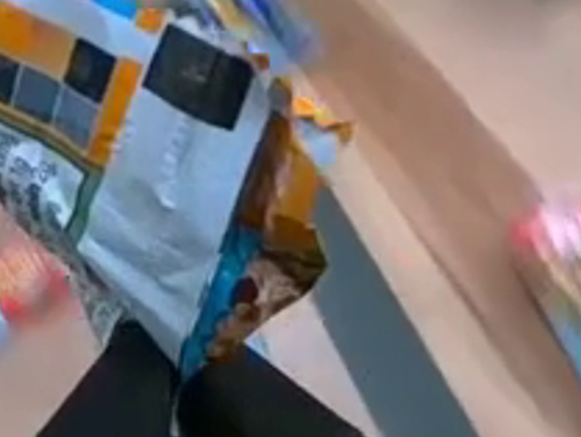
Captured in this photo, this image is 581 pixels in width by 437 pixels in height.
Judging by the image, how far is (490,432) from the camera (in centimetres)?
29.3

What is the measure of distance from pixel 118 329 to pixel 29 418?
25.4cm

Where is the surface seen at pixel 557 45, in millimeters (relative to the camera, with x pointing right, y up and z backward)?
(97, 65, -370)

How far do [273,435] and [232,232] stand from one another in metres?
0.025

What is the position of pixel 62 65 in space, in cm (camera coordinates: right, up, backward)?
(-2.6, 1.8, -10.1)

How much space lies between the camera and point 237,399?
83 millimetres

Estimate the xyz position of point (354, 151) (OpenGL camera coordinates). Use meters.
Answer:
(0.022, 0.026, -0.366)

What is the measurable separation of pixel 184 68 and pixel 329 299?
0.795 ft

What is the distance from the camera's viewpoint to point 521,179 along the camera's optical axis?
1.118 feet

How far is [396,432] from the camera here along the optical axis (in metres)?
0.300

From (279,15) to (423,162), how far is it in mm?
101

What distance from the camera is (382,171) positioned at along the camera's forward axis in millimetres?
357

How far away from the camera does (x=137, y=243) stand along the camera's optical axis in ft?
0.319

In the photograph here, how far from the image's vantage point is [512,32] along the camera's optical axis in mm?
379

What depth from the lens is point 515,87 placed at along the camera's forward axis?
1.193 ft

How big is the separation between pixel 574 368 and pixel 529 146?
0.284 ft

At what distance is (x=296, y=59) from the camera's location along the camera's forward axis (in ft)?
1.310
